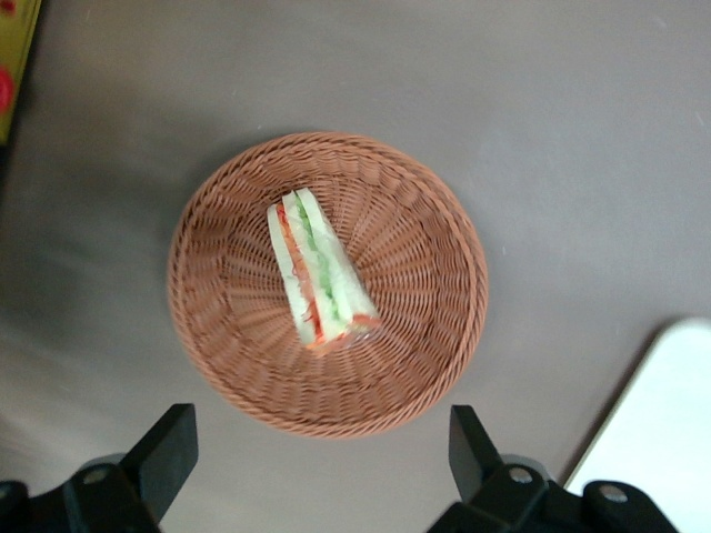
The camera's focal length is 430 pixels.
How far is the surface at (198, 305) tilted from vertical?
35°
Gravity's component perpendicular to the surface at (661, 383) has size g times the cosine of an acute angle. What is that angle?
4°
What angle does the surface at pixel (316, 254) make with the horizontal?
50°
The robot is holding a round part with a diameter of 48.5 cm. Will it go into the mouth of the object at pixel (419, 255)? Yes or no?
no
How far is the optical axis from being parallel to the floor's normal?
15°
